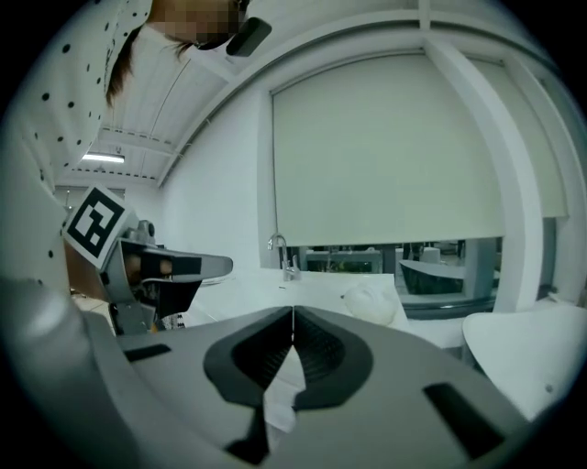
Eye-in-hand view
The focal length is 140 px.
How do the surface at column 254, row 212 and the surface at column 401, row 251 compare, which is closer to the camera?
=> The nearer one is the surface at column 401, row 251.
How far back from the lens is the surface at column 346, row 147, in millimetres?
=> That's 720 millimetres.
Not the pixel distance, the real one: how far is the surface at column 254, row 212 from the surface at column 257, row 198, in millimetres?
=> That's roughly 95 millimetres.
